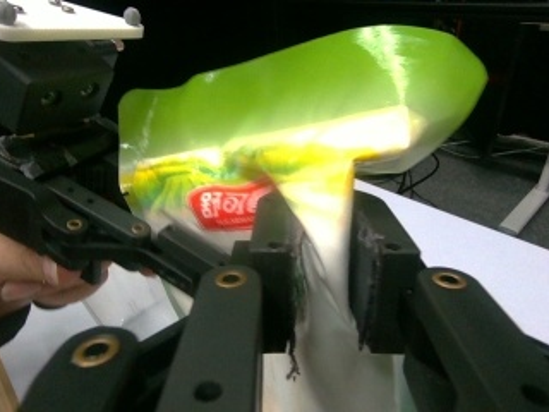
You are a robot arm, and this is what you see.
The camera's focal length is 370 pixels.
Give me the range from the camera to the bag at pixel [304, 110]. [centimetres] About 11.5 centimeters.
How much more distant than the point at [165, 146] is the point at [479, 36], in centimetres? About 164.7 centimeters.
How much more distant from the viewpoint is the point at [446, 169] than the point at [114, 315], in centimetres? About 147.2 centimeters.
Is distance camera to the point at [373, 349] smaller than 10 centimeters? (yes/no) Yes.
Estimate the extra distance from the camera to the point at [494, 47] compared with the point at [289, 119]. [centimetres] About 164.8 centimeters.
